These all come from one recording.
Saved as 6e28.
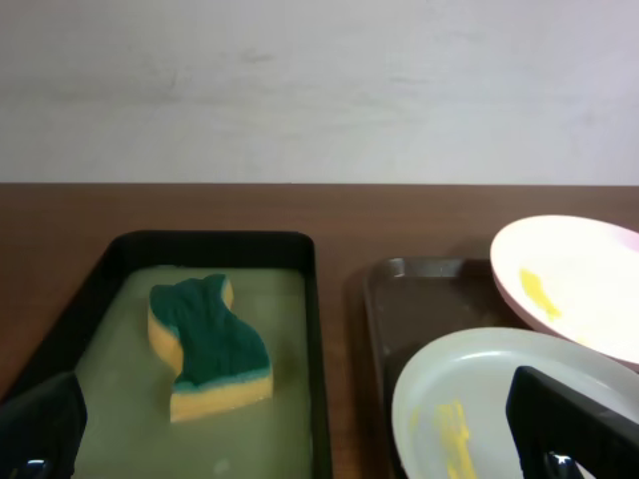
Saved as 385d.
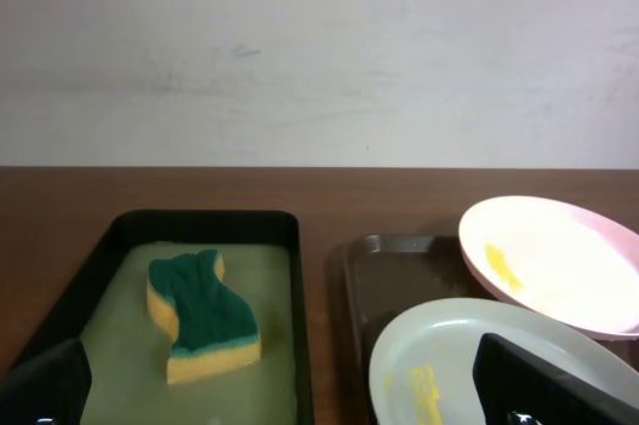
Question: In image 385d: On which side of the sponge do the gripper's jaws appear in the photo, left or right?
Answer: Right.

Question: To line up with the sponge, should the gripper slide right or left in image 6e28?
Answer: Left.

